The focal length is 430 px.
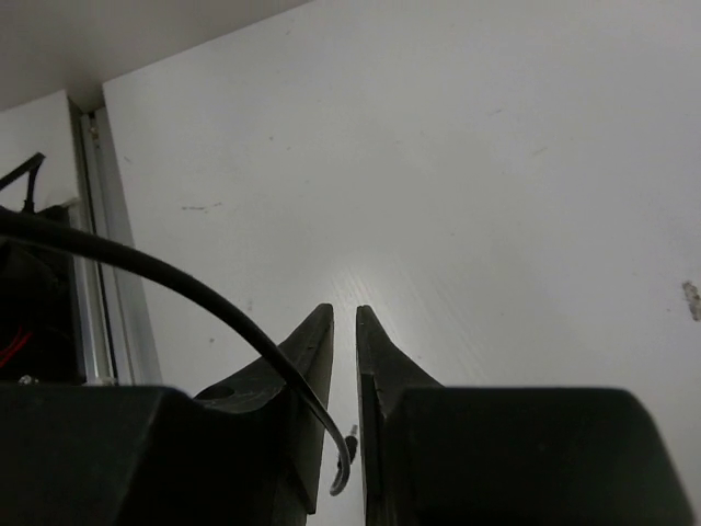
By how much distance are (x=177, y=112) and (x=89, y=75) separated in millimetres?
141

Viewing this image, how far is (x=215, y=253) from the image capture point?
0.384 meters

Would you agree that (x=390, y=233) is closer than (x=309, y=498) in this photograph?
No

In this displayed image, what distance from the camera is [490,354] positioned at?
12.14 inches

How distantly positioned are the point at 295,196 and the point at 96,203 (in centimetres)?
22.5

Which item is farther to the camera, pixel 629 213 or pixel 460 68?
pixel 460 68

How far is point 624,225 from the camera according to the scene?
1.132 ft

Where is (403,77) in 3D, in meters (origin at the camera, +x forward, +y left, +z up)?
(0.468, -0.047, 0.199)

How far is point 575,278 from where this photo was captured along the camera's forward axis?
12.92 inches

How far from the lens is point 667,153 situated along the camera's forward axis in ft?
1.228

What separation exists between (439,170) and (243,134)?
0.695 ft

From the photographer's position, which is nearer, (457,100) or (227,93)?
(457,100)

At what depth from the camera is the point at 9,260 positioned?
32.6 centimetres

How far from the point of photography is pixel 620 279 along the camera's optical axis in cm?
32.3

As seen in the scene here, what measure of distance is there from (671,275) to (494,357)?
5.92 inches

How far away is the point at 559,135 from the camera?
1.313 feet

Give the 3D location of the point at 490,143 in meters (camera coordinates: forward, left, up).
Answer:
(0.407, -0.123, 0.111)

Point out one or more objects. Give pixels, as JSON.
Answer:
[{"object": "thin black cable", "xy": [142, 263]}]
